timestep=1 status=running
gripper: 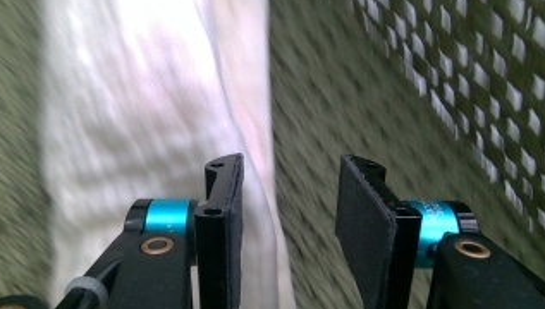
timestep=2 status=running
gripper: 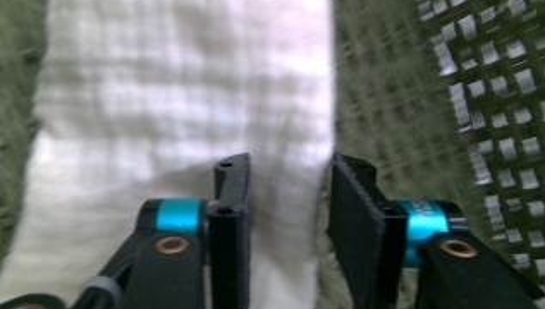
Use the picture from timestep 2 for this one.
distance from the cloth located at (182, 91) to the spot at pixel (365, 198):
0.072 metres.
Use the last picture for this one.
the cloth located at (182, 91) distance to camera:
0.124 metres.
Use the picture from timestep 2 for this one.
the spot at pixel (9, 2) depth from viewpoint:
0.109 metres.
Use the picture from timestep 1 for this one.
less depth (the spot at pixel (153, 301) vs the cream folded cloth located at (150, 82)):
The spot at pixel (153, 301).
